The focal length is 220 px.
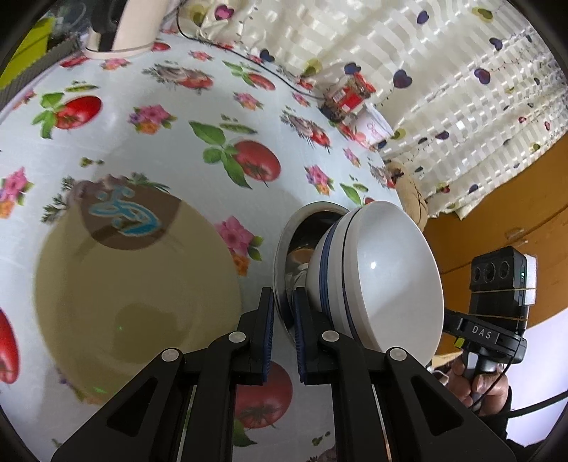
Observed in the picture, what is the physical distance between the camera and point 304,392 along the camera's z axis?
0.173m

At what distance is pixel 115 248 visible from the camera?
115mm

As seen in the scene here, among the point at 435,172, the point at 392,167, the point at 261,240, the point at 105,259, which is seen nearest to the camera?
the point at 105,259

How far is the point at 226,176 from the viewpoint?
0.221 meters

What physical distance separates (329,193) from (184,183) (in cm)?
21.0

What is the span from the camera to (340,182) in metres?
0.351

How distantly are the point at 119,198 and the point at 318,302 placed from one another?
145 mm

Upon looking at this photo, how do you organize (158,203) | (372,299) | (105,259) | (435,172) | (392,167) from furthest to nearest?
(435,172), (392,167), (372,299), (158,203), (105,259)

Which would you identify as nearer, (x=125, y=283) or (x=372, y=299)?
(x=125, y=283)

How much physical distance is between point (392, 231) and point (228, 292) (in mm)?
130

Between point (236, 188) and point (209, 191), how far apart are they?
3.1 centimetres

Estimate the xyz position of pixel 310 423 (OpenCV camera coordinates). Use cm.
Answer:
(2.8, 18.4, 15.9)

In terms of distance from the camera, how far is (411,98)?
17.58 inches

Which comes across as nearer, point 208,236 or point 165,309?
point 165,309

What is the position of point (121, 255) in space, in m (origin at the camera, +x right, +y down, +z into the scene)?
(-0.107, 0.011, 0.117)

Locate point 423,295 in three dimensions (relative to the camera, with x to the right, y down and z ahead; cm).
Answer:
(11.4, 4.6, 14.6)

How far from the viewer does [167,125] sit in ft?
0.655

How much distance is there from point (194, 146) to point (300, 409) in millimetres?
292

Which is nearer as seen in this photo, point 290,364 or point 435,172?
point 290,364

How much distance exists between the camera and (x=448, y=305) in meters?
0.800

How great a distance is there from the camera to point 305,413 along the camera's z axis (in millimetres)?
162

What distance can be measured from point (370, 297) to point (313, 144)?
0.286 m

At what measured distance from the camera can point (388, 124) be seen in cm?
50.3
